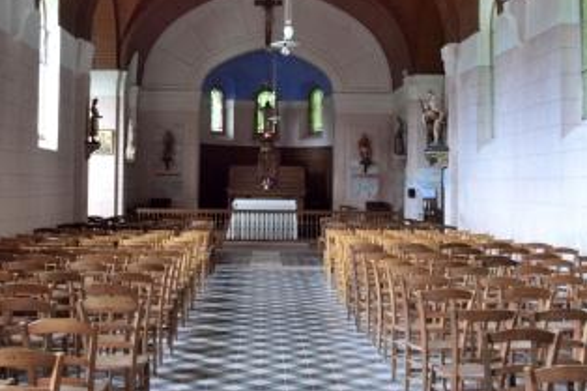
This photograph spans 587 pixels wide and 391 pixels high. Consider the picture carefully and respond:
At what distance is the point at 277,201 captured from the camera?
918 inches

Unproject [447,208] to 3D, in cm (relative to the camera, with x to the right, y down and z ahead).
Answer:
(343, 28, 1971)

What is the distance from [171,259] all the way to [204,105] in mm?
22602

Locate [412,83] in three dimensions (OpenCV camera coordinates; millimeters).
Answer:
(3337, -3152, 24617)

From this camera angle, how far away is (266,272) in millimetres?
16752

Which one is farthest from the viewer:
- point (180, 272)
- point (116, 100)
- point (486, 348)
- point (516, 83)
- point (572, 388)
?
point (116, 100)

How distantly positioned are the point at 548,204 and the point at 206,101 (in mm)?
19130

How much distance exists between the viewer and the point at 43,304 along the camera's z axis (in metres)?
5.35

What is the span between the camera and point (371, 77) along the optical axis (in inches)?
1126

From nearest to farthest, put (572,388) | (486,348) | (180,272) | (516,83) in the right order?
(486,348)
(572,388)
(180,272)
(516,83)

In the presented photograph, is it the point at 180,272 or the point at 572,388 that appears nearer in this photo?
the point at 572,388

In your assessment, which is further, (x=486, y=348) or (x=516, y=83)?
(x=516, y=83)

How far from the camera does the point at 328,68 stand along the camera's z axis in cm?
2840

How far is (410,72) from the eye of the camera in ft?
81.5

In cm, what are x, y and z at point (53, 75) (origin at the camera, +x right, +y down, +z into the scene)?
(-461, -230, 1684)

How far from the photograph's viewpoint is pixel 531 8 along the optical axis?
47.3ft

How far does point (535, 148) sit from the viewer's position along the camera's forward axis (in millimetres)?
14213

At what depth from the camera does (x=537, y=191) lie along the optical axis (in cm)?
1406

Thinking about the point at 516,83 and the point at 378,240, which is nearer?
the point at 378,240

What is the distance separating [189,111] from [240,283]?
1409 cm

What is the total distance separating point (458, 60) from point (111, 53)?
9.74m

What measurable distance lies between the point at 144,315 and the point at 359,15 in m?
22.1

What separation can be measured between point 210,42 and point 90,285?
22.4 metres
